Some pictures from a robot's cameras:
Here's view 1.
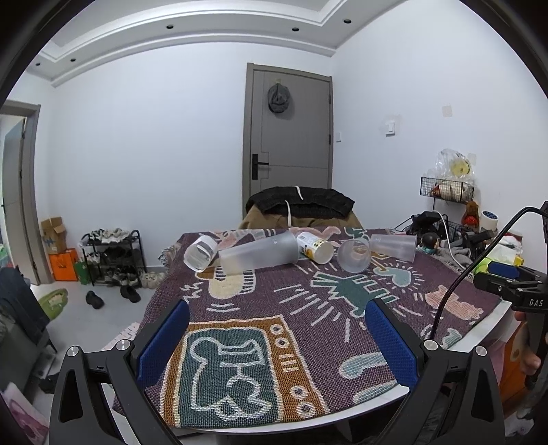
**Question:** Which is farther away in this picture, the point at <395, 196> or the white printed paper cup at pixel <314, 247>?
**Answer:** The point at <395, 196>.

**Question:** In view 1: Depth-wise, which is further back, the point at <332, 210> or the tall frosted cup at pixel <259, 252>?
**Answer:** The point at <332, 210>.

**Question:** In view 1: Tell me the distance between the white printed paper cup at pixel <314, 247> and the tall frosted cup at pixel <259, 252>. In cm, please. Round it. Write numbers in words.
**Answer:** Fourteen centimetres.

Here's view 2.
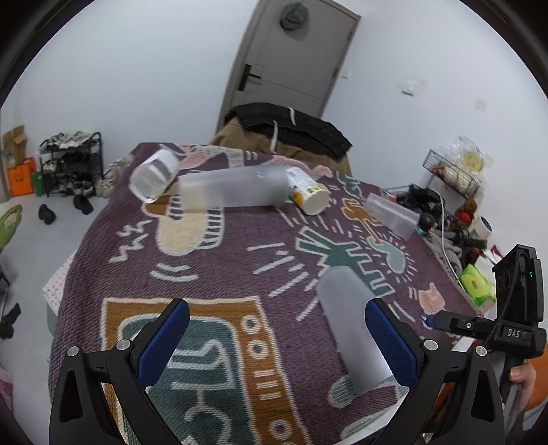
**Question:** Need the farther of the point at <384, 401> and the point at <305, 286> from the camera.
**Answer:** The point at <305, 286>.

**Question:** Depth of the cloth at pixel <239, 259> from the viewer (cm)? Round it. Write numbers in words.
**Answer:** Twenty-nine centimetres.

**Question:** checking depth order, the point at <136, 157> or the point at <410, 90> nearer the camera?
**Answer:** The point at <136, 157>.

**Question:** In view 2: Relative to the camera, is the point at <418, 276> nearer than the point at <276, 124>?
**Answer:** Yes.

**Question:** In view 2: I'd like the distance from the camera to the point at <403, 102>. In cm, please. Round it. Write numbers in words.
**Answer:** Ninety-one centimetres.

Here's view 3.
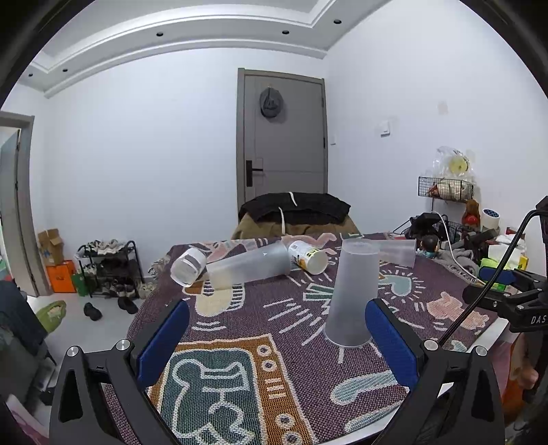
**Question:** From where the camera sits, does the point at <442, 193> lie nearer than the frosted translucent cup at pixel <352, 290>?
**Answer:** No.

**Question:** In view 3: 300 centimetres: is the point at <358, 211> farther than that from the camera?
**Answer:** No.

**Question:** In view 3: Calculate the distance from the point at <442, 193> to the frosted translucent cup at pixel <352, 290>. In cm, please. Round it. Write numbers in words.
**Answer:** Eighty-one centimetres.

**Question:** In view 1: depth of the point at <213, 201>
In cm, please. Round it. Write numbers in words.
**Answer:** One hundred eighty-five centimetres.

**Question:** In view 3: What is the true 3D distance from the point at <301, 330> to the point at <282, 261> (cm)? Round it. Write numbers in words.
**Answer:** Nineteen centimetres.

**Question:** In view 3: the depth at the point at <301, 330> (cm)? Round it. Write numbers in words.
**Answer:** Thirty-two centimetres.

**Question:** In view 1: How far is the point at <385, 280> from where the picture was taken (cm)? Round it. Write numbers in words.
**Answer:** Forty-six centimetres.

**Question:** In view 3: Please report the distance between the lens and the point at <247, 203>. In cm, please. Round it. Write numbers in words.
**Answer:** Ninety-one centimetres.

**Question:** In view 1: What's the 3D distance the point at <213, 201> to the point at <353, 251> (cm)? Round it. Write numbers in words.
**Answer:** One hundred fifty-nine centimetres.

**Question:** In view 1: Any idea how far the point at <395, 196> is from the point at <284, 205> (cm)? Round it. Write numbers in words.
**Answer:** Eighty-one centimetres.

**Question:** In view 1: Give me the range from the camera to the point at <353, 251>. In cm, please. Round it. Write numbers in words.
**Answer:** Forty-nine centimetres.

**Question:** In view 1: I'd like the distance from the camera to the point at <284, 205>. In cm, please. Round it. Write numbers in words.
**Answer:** Ninety-five centimetres.

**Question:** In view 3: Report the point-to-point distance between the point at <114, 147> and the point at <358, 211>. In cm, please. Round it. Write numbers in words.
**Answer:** Two hundred twenty-five centimetres.

